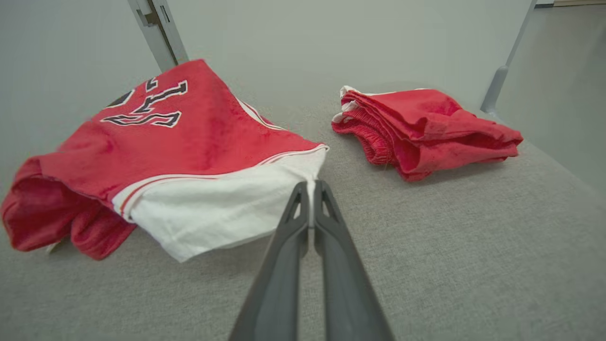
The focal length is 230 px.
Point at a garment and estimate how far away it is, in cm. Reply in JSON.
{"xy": [419, 134], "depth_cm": 19.5}
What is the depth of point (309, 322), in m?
0.15
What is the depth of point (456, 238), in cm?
18.6
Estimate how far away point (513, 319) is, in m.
0.14
